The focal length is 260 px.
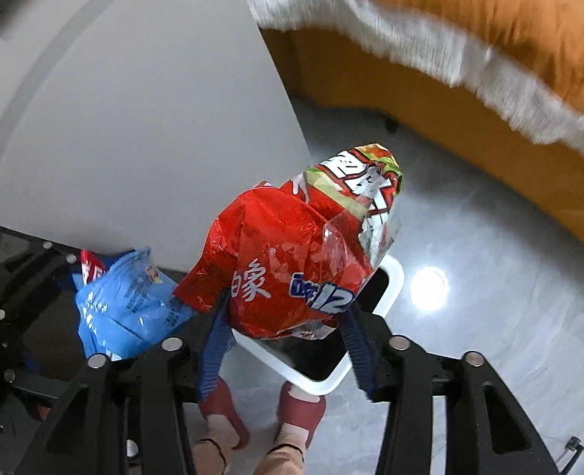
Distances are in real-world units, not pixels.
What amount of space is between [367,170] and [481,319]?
0.64 meters

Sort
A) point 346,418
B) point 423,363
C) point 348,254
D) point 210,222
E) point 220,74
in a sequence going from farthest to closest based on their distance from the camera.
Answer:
point 346,418
point 210,222
point 220,74
point 348,254
point 423,363

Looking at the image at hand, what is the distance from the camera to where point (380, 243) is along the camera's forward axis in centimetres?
9.2

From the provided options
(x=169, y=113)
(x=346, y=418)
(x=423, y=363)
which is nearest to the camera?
(x=423, y=363)

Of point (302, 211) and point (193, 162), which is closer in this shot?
point (302, 211)

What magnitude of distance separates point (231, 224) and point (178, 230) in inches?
9.99

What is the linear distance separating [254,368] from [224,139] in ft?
1.80

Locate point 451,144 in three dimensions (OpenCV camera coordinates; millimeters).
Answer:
(348, -198, 472)

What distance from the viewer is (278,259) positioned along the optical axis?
9.4 cm

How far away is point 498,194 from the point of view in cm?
54.9

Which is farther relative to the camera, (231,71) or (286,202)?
(231,71)

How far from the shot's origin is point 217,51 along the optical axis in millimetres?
230

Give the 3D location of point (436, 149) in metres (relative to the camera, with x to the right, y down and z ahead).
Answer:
(0.400, -0.240, 0.620)

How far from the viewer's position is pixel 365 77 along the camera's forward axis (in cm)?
42.4

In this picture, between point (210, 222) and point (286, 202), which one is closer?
point (286, 202)

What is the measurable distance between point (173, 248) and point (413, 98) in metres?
0.49

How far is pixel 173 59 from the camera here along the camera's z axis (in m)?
0.19

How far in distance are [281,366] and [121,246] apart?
0.827ft

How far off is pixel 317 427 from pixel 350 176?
0.67 meters

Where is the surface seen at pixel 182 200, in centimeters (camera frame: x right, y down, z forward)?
(-13.9, -4.7, 31.4)

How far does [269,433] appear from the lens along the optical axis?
56.3 cm

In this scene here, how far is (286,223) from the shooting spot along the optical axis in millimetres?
98

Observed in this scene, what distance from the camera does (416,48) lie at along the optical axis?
0.26 metres
